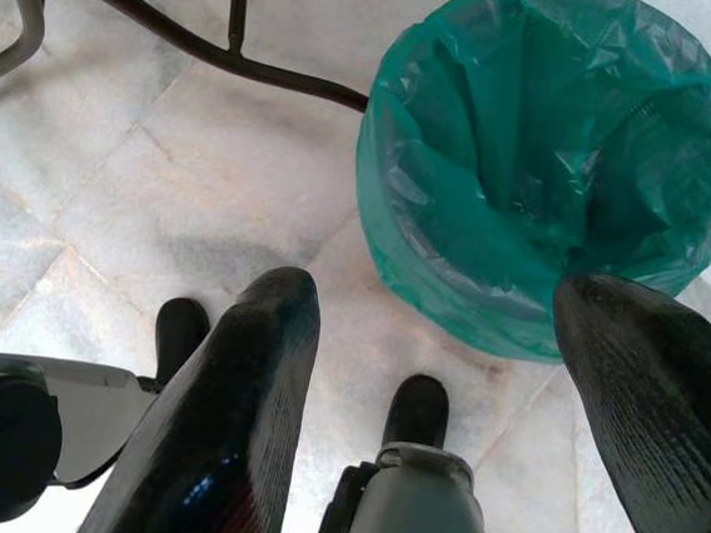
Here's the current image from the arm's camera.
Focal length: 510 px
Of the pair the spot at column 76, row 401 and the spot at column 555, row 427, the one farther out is the spot at column 555, row 427.
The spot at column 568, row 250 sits 555 mm from the camera.
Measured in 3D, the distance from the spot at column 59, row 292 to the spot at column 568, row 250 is 648 mm.
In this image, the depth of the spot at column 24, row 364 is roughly 336 mm.
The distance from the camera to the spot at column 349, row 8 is 700 mm.
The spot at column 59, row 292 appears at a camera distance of 679 mm.
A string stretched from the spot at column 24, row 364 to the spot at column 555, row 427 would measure 556 mm.
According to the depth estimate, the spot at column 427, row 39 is 389 mm from the camera.
